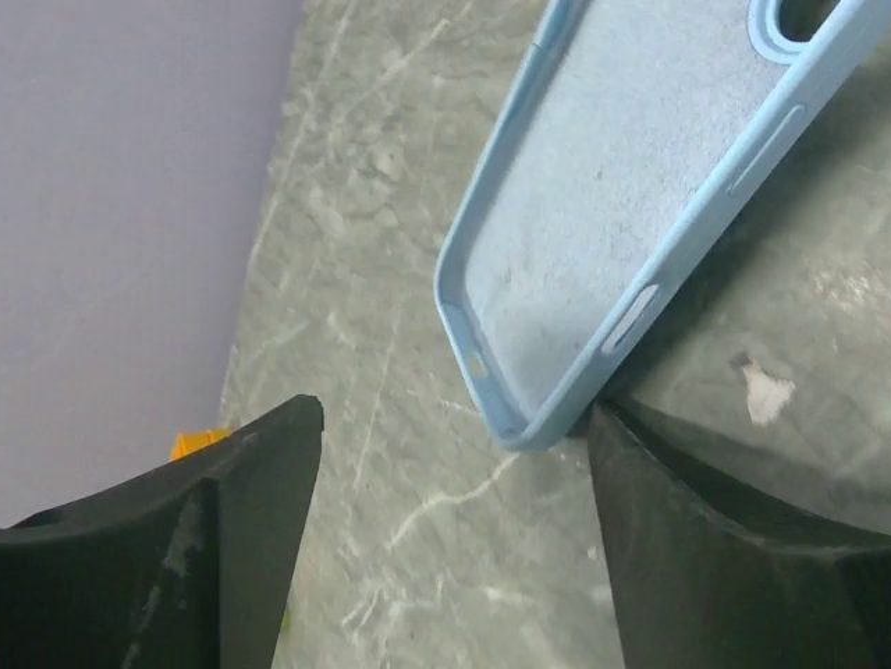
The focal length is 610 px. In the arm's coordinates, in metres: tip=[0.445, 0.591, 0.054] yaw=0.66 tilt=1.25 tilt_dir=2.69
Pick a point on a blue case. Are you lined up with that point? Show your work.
Blue case: pixel (602, 340)
Where the gripper would land, going straight down: (513, 408)
Offset right in the picture ≈ 0.038 m
Offset up in the picture ≈ 0.013 m
Picture right, in the arm's axes = (cos(yaw), sin(yaw)) = (cos(0.66), sin(0.66)) = (0.790, 0.613)
Picture up, in the arm's axes = (-sin(yaw), cos(yaw)) = (-0.613, 0.790)
Move = offset right · picture right + offset up · picture up = 0.038 · (0.790, 0.613) + 0.013 · (-0.613, 0.790) = (0.022, 0.034) m
Goal = tip + move = (0.445, 0.591) + (0.022, 0.034) = (0.467, 0.625) m
Distance to move = √(0.022² + 0.034²) = 0.040 m
Lined up (within 0.02 m)? 0.040 ≥ 0.02, so no
